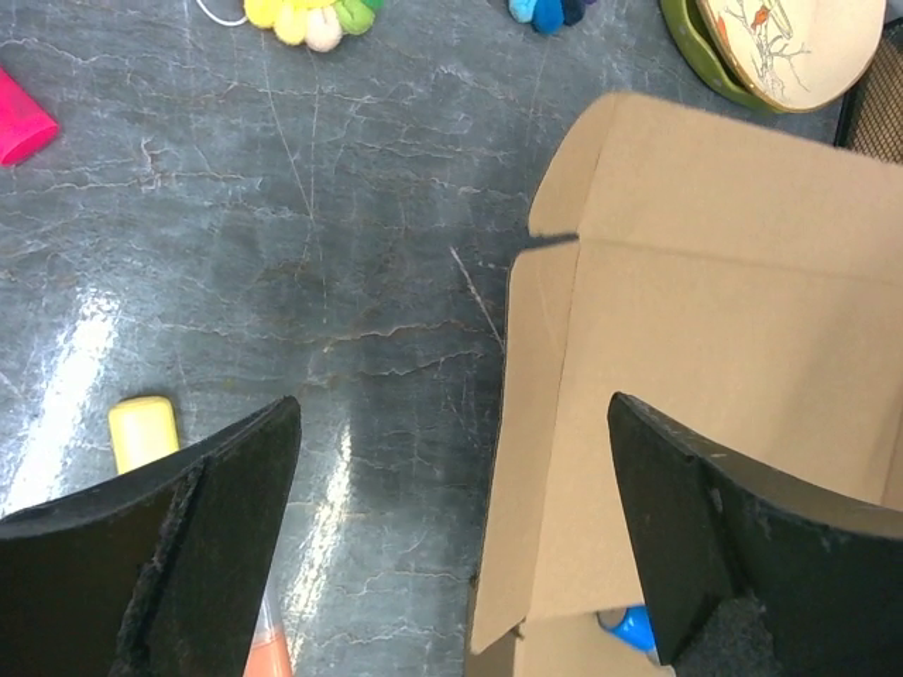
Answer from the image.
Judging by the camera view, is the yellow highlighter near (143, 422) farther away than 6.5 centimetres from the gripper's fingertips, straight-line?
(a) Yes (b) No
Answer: a
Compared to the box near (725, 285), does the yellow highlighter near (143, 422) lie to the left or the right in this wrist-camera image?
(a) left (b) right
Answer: a
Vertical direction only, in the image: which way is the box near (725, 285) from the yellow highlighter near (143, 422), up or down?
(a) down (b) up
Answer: b
